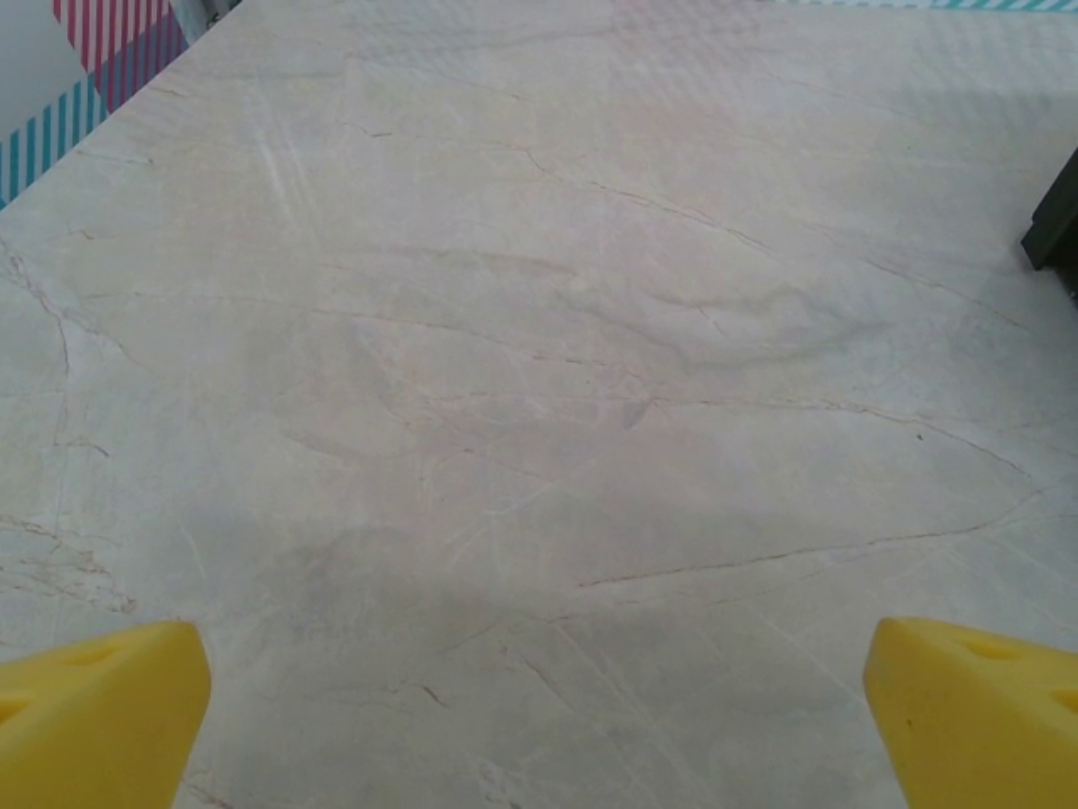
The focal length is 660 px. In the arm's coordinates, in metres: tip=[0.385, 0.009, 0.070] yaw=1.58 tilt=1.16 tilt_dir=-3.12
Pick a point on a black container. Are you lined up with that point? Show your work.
Black container: pixel (1058, 228)
Going straight down, the gripper lands at: (537, 750)
Offset right in the image: about 0.160 m
Offset up in the image: about 0.136 m
Image right, in the arm's axes = (cos(yaw), sin(yaw)) = (cos(1.58), sin(1.58)) = (-0.009, 1.000)
Image up, in the arm's axes = (-sin(yaw), cos(yaw)) = (-1.000, -0.009)
Move = offset right * image right + offset up * image up = 0.160 * (-0.009, 1.000) + 0.136 * (-1.000, -0.009) = (-0.137, 0.159) m
Goal = tip + move = (0.385, 0.009) + (-0.137, 0.159) = (0.248, 0.168) m
Length of the move = sqrt((-0.137)^2 + 0.159^2) = 0.210 m
Lined up (within 0.02 m)? 0.210 >= 0.02, so no
